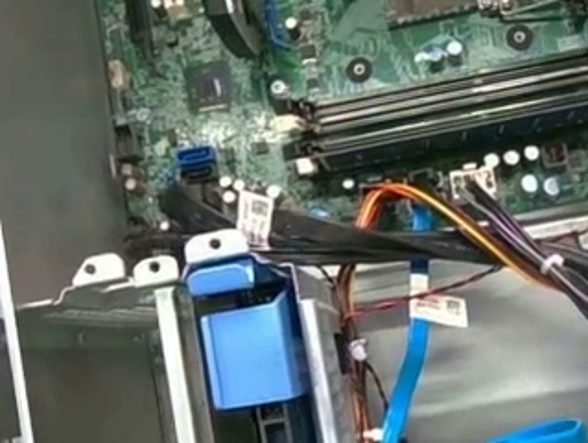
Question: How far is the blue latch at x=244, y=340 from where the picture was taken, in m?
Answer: That's 0.199 m.

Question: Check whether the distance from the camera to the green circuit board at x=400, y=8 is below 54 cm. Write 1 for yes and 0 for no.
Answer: 1

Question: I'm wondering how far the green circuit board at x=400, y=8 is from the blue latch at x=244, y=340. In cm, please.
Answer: Best guess: 21.2 cm.

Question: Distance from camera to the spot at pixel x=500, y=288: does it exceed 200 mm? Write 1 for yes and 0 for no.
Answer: 1

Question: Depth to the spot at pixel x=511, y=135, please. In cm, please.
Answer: 32.2 cm.

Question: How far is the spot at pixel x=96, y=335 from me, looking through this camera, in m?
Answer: Depth: 0.303 m.

